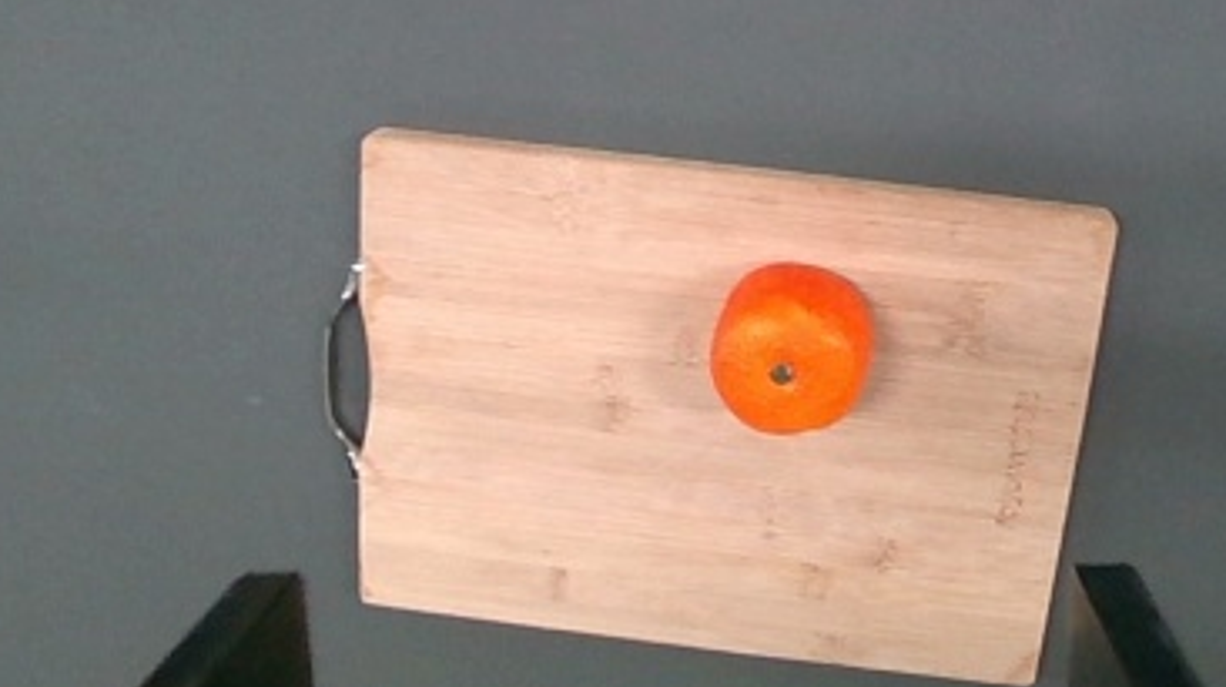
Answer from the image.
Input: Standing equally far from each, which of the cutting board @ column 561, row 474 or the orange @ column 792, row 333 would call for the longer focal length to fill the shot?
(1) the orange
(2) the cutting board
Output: 1
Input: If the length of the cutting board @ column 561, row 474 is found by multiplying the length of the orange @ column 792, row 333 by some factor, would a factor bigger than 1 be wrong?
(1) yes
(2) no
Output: 2
